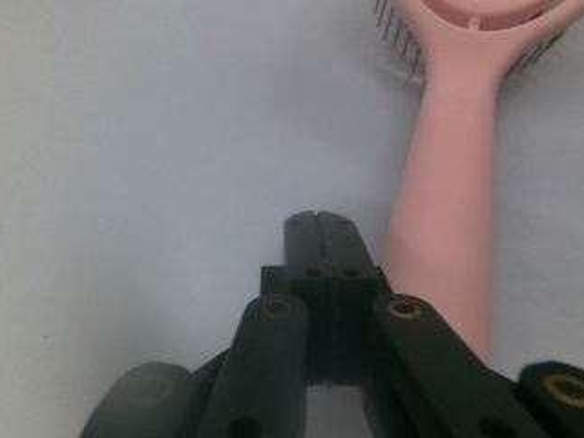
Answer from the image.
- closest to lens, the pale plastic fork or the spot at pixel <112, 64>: not found
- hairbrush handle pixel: <448, 219>
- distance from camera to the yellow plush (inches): not in view
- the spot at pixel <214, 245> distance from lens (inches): 5.2
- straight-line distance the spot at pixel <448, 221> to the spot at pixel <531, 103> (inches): 3.0
